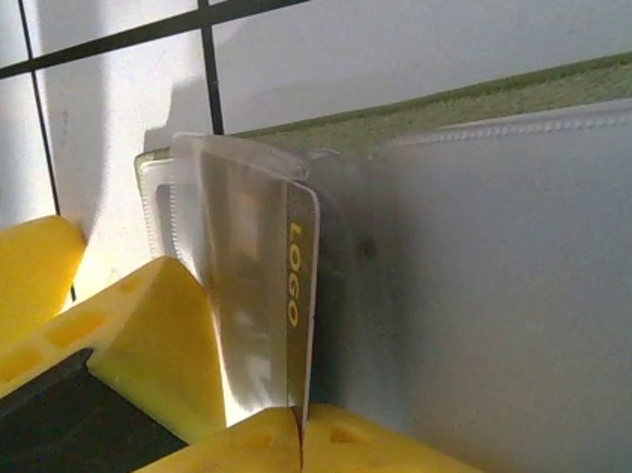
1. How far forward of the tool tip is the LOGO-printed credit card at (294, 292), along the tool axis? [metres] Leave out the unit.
0.018
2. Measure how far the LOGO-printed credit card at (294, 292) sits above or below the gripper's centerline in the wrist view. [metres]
up by 0.016
